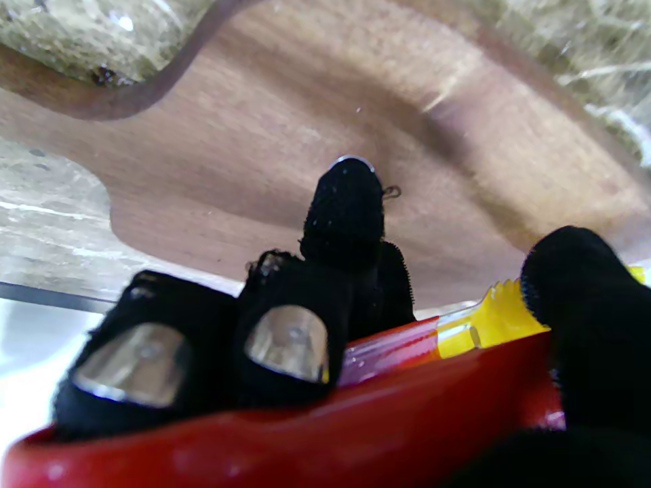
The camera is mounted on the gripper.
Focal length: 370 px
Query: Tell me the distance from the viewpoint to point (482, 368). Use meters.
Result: approximately 0.07 meters
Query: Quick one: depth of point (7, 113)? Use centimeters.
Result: approximately 12 centimeters
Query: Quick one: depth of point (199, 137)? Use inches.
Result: approximately 5 inches
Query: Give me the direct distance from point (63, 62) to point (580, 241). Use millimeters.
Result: approximately 157 millimeters
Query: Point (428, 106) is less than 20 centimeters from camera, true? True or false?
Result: true
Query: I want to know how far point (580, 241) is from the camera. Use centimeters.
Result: approximately 8 centimeters
